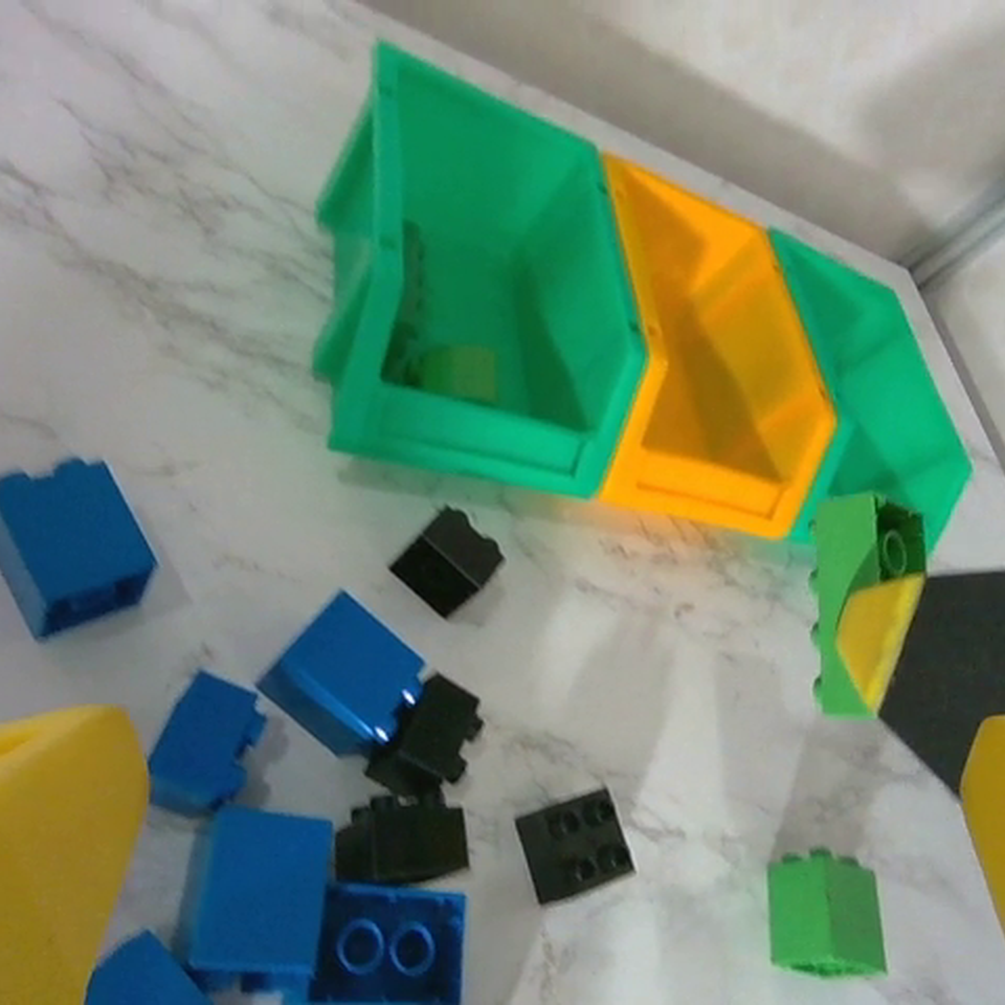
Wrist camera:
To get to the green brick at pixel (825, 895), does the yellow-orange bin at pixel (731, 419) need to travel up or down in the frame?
Down
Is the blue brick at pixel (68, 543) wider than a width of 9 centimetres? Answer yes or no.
No
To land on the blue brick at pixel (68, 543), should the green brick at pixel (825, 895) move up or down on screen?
Up
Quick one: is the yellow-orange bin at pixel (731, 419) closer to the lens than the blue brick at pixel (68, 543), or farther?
Farther
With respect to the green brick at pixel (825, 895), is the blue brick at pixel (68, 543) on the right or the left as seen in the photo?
Left
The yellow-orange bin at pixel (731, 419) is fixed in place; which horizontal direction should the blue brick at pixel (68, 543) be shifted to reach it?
Right
